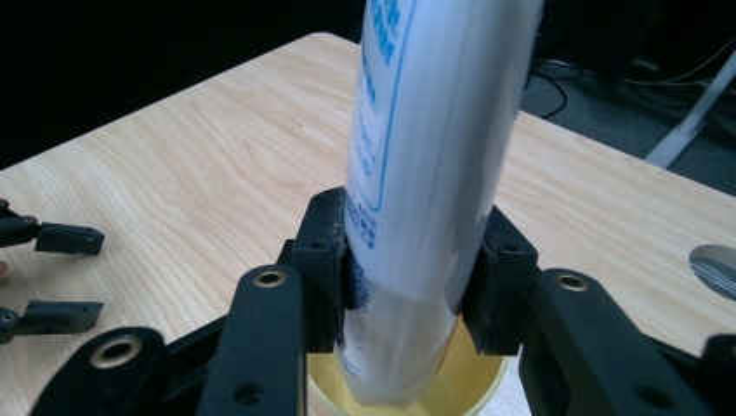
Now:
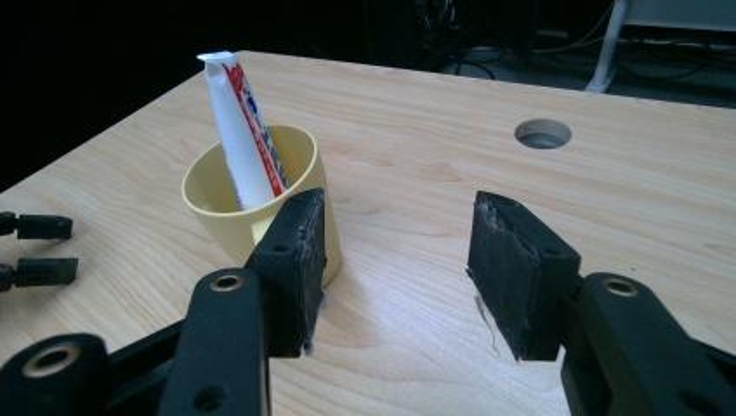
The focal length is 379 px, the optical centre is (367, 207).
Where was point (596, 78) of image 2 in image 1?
[682, 128]
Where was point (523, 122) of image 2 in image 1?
[699, 243]
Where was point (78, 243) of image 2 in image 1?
[107, 265]
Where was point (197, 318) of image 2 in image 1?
on the gripper
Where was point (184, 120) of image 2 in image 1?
[252, 113]
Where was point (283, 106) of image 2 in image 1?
hidden
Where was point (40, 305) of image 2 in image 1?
[49, 356]
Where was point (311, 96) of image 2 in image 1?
hidden
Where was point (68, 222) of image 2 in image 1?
[99, 238]
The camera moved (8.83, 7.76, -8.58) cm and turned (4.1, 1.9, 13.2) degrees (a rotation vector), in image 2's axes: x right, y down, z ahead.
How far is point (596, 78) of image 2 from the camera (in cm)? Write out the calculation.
Match in image 1: (682, 128)
Lens distortion: small
Corrected for the turn = (682, 128) rotated by (-4.1, -1.9, -13.2) degrees = (634, 92)
Shift in x = 634 - 596 = 38 px
Pixels from centre = 634 - 367 = 267 px
Depth = (focal length * move right - pixels from centre * move ahead) / shift = (379 * 8.83 - 267 * (-8.58)) / 38 = (3346.57 - (-2290.86)) / 38 = 5637.43 / 38 = 148.4 cm
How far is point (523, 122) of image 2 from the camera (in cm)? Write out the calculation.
Match in image 1: (699, 243)
Lens distortion: small
Corrected for the turn = (699, 243) rotated by (-4.1, -1.9, -13.2) degrees = (681, 195)
Shift in x = 681 - 523 = 158 px
Pixels from centre = 681 - 367 = 314 px
Depth = (focal length * move right - pixels from centre * move ahead) / shift = (379 * 8.83 - 314 * (-8.58)) / 158 = (3346.57 - (-2694.12)) / 158 = 6040.69 / 158 = 38.2 cm
